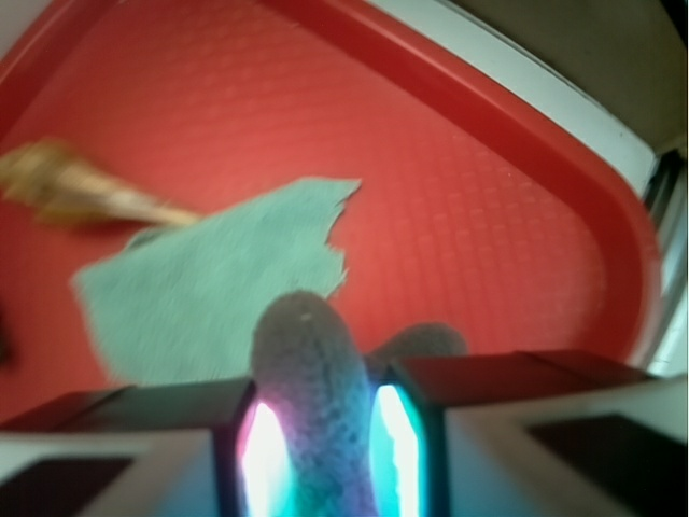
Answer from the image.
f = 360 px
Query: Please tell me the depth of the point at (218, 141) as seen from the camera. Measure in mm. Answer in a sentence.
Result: The point at (218, 141) sits 152 mm from the camera.
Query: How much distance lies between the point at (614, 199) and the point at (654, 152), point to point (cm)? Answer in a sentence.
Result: As the crow flies, the point at (614, 199) to the point at (654, 152) is 6.8 cm.
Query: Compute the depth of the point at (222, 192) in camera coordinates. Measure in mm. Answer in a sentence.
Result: The camera sees the point at (222, 192) at a depth of 150 mm.
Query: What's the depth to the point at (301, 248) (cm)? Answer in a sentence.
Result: From the lens, the point at (301, 248) is about 14.5 cm away.
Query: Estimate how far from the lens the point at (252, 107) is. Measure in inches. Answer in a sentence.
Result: From the viewpoint of this photo, the point at (252, 107) is 6.1 in away.
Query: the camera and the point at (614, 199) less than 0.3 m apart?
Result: Yes
